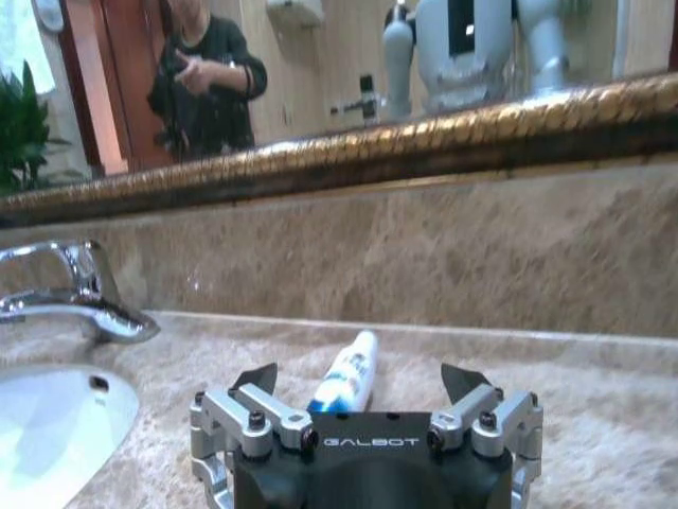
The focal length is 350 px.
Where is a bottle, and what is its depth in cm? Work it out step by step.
Location: (348, 373)
Edges: (330, 366), (372, 389)
Size in the image = √((372 - 330)² + (389 - 366)²) = 48 px
Physical size ≈ 3.8 cm
Depth = focal length × physical size / size in the image = 350 × 3.8 / 48 = 27.7 cm
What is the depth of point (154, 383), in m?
0.394
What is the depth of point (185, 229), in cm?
52.2
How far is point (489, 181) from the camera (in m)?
0.349
